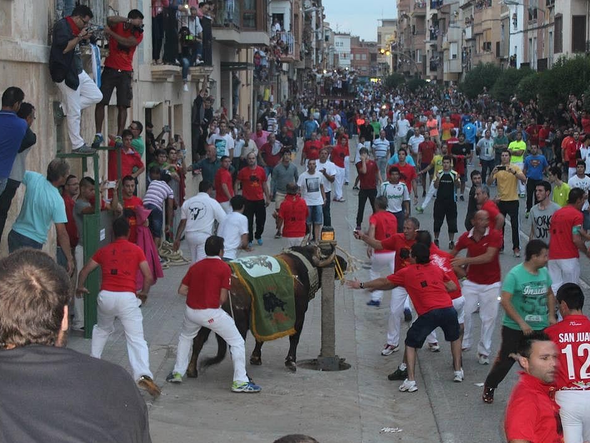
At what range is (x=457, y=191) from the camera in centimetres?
2756

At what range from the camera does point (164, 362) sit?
11085 mm

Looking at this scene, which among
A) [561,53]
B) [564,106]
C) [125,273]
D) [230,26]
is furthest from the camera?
[561,53]

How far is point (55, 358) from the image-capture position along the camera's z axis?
3014 millimetres

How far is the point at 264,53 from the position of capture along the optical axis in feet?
147

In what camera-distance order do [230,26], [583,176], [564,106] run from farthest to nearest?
[564,106] → [230,26] → [583,176]

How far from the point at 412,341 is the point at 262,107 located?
40.4 metres

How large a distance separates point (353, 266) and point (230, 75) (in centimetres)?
2511

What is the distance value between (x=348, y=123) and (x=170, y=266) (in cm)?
3814

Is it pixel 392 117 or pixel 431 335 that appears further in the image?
pixel 392 117

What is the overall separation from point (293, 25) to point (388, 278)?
190ft

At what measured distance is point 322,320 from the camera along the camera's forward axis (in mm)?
10787

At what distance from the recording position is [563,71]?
41503 millimetres

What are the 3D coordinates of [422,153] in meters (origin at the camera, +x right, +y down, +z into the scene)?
(3.05, -1.63, 25.35)

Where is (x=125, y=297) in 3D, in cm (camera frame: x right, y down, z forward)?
(-150, 68, 939)

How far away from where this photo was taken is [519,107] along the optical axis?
5255 centimetres

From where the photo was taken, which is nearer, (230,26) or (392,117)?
(230,26)

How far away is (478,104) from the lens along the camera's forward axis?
67284mm

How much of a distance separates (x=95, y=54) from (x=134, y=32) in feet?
3.42

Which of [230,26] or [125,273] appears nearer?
[125,273]

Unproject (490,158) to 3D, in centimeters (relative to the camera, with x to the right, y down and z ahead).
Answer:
(502, -162, 2728)

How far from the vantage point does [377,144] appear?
25823 mm

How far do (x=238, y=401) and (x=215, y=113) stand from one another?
21.1 metres
